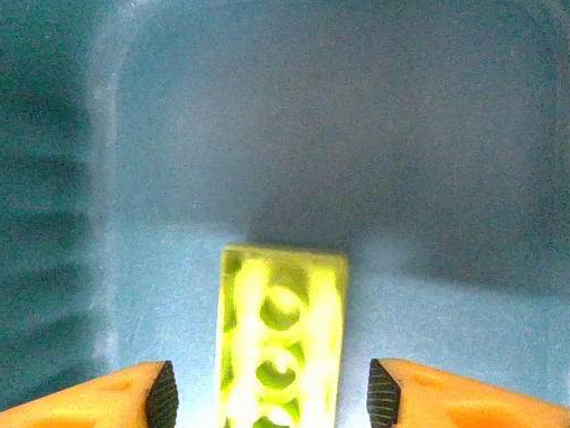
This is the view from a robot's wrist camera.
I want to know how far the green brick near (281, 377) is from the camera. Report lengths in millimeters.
It's about 114mm away.
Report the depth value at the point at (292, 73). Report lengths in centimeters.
Roughly 11.8cm.
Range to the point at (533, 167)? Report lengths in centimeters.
Around 10.9cm.
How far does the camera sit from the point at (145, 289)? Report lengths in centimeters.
The camera is 13.1cm from the point at (145, 289).
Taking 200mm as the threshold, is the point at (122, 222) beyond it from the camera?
nope
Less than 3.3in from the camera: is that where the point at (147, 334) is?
nope
